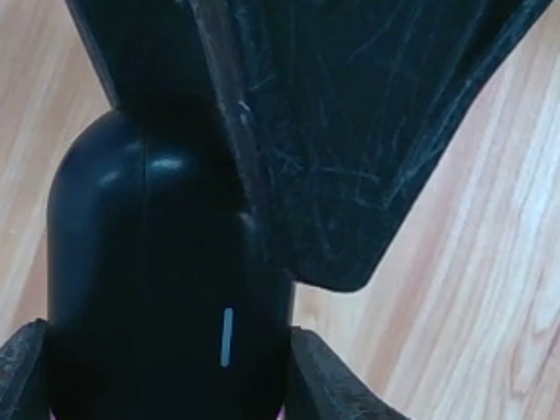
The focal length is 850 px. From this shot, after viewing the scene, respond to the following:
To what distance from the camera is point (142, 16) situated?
12.9cm

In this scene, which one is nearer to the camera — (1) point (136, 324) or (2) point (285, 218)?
(2) point (285, 218)

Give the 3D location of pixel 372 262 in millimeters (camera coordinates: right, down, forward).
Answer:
(11, 6, 102)

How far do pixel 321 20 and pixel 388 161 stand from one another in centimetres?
1.9

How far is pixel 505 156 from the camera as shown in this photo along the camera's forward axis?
1.122 ft

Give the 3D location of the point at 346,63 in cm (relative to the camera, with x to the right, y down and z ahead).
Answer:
(0.7, -1.5, 9.0)

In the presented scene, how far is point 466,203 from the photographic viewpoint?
1.119 ft

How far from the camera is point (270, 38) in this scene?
3.32 inches

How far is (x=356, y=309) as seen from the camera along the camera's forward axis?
340 mm

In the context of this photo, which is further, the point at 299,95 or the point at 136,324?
the point at 136,324

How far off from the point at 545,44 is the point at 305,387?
0.264m

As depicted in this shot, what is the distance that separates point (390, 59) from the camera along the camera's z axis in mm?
92

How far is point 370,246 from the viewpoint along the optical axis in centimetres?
10.0

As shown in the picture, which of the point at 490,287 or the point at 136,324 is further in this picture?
the point at 490,287

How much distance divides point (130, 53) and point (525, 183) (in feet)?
0.794

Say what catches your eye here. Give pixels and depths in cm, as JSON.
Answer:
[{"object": "case", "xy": [166, 328], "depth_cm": 12.4}]

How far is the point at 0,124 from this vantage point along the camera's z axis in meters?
0.346
